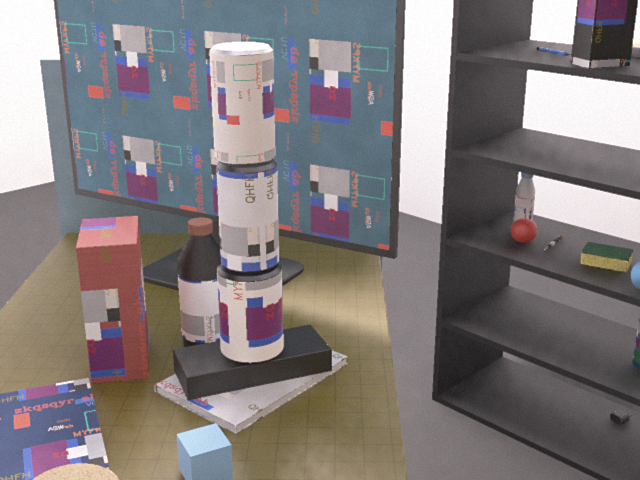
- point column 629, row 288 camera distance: 1741 mm
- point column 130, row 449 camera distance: 873 mm
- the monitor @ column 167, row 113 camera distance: 1250 mm
